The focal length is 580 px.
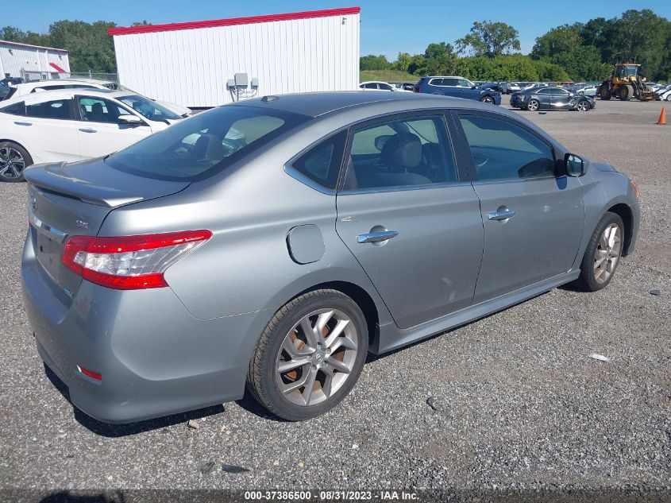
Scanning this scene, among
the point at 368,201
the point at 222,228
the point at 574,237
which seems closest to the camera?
the point at 222,228

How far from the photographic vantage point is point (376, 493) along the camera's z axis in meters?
2.64

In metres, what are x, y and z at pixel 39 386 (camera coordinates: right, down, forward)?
(-1.75, 0.80, 3.43)

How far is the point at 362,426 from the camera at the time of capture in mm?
3146

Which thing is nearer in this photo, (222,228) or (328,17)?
(222,228)

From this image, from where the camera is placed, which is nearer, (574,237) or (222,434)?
(222,434)

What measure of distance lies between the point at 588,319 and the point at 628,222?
1194 millimetres

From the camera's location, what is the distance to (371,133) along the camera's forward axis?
11.1 ft

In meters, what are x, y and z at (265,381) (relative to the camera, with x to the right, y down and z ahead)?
(-0.35, 0.65, 2.91)

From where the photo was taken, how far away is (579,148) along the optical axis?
1581cm

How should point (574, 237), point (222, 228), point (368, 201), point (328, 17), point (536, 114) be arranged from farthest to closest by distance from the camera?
point (536, 114), point (328, 17), point (574, 237), point (368, 201), point (222, 228)

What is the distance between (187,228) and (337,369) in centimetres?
120

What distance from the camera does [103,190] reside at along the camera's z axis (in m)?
2.72

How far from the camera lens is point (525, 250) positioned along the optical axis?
158 inches

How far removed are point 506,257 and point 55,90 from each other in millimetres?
9334

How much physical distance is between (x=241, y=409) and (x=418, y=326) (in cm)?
116

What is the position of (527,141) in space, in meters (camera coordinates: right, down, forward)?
(1.41, -0.80, 4.25)

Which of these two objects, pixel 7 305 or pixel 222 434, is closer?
pixel 222 434

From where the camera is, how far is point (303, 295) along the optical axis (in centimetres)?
292

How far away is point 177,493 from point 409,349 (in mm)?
1918

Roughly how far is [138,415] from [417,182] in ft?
6.54

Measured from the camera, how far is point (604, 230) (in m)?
4.82

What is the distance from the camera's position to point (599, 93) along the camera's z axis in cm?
5103
